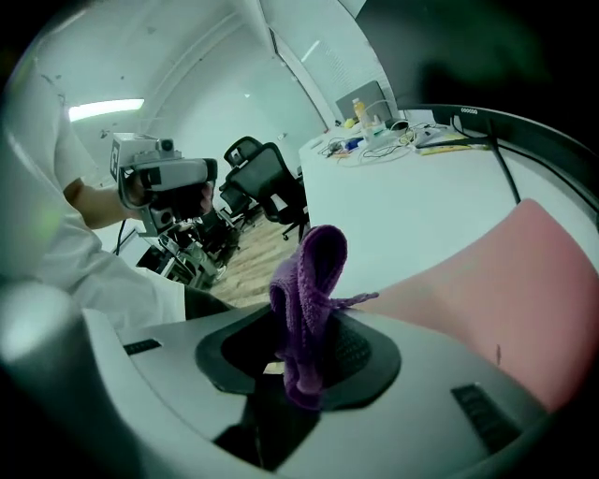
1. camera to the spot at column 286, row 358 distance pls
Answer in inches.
3.4
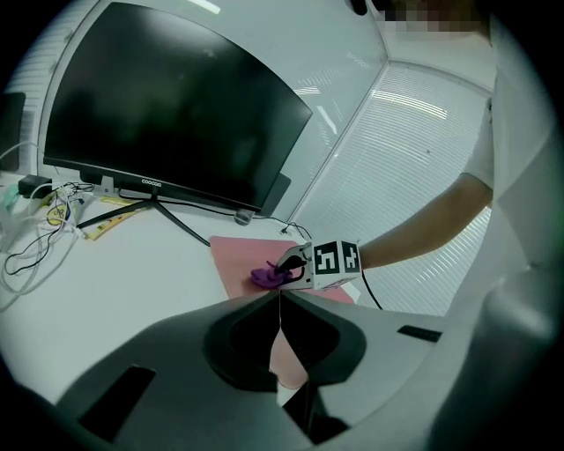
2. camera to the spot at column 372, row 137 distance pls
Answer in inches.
24.4
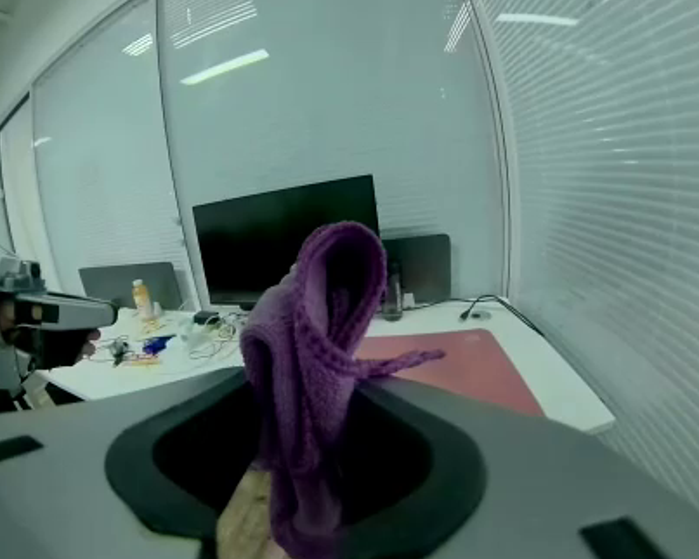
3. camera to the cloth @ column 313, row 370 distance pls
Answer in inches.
3.1
